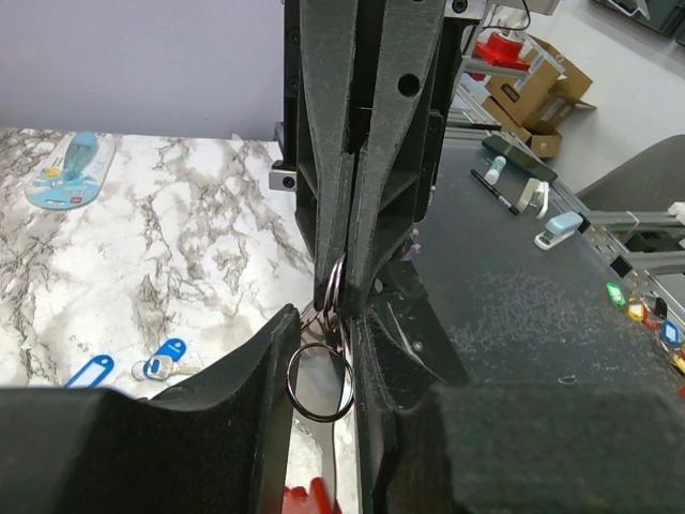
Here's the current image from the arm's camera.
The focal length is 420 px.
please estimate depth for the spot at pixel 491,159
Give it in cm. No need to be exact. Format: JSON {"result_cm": 88}
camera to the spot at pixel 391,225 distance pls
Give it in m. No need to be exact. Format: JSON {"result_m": 0.18}
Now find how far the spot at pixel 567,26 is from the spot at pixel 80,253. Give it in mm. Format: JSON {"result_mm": 2923}
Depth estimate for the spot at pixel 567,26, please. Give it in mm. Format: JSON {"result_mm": 2468}
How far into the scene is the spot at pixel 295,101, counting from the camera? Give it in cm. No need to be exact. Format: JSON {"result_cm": 18}
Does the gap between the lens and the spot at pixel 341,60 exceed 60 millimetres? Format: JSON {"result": true}
